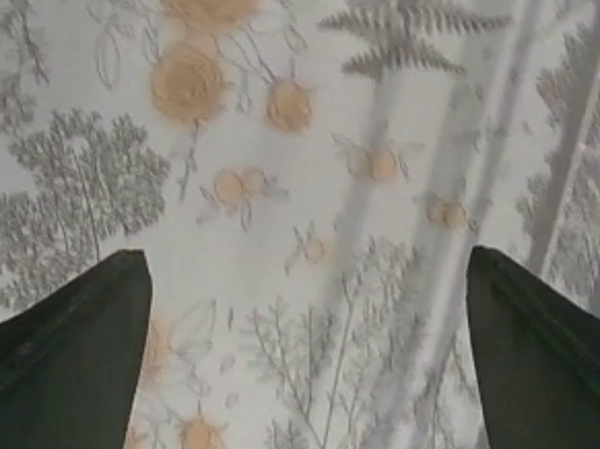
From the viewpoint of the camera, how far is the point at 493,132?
0.323 m

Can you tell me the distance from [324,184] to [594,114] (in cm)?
11.5

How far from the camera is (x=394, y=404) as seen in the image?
342 mm

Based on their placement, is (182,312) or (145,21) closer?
(145,21)

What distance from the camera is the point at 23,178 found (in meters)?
0.304

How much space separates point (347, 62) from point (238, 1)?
48 mm

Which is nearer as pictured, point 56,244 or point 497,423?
point 497,423

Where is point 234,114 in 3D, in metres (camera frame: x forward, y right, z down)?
(0.309, -0.025, -0.043)

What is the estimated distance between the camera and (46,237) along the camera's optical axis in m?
0.310

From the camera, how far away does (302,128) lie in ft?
1.027

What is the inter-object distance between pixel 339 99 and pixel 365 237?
0.185 feet

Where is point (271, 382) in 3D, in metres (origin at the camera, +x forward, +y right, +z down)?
(0.333, -0.012, 0.063)

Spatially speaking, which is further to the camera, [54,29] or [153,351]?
[153,351]

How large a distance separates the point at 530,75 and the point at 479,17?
0.104 feet

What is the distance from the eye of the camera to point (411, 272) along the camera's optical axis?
0.331 metres

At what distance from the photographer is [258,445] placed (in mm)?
338

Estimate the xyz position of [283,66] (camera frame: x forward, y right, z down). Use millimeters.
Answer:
(307, -6, -61)

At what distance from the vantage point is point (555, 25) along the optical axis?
317 mm

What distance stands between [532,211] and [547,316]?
23.3 cm

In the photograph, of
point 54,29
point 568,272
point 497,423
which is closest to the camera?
point 497,423

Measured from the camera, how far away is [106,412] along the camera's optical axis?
12.6 centimetres

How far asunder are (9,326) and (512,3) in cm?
26.0

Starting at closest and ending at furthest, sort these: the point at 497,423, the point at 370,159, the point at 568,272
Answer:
the point at 497,423, the point at 370,159, the point at 568,272
